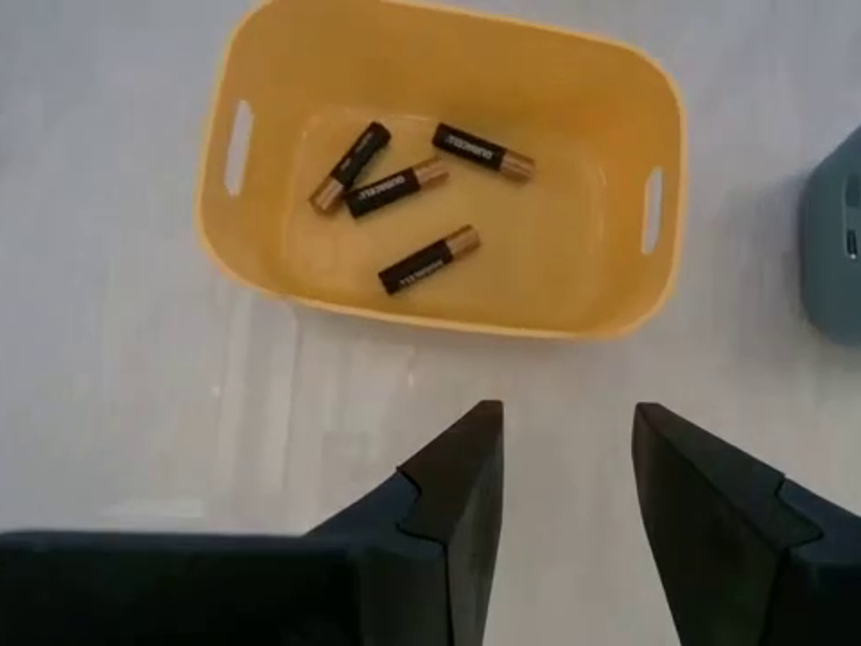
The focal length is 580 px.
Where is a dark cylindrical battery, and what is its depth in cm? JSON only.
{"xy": [418, 266], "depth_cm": 22.9}
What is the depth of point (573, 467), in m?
0.24
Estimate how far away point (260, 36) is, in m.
0.19
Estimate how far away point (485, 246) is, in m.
0.24
